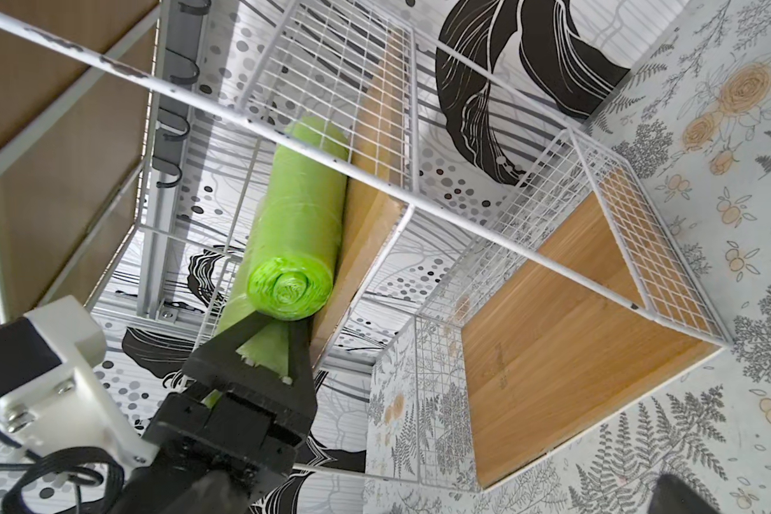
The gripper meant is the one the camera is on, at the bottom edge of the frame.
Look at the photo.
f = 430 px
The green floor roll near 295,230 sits 243 millimeters from the camera.
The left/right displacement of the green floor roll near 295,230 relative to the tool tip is 84 millimeters left.
